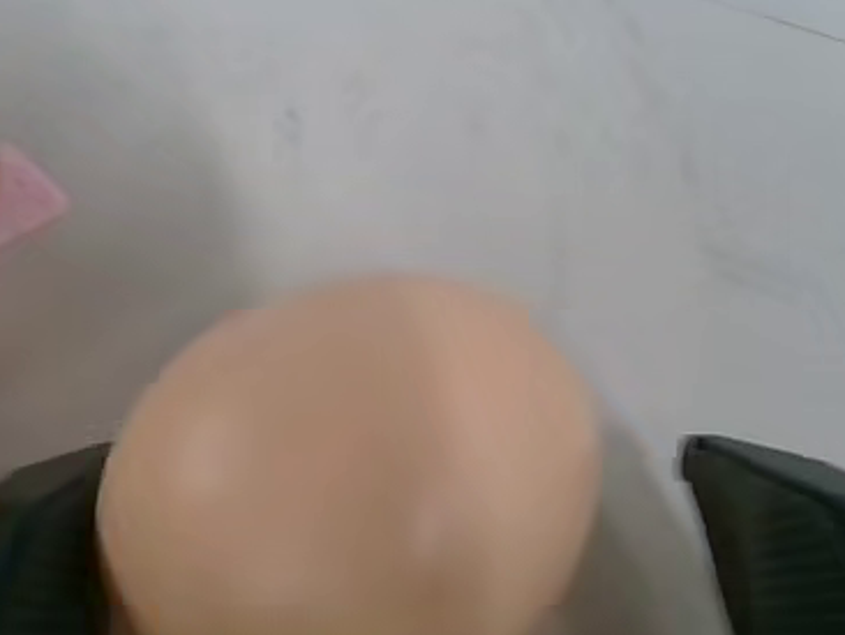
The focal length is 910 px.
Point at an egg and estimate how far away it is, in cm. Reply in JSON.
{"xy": [347, 499], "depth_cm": 7.3}
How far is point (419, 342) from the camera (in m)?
0.081
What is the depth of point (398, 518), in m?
0.073
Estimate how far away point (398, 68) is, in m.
0.146
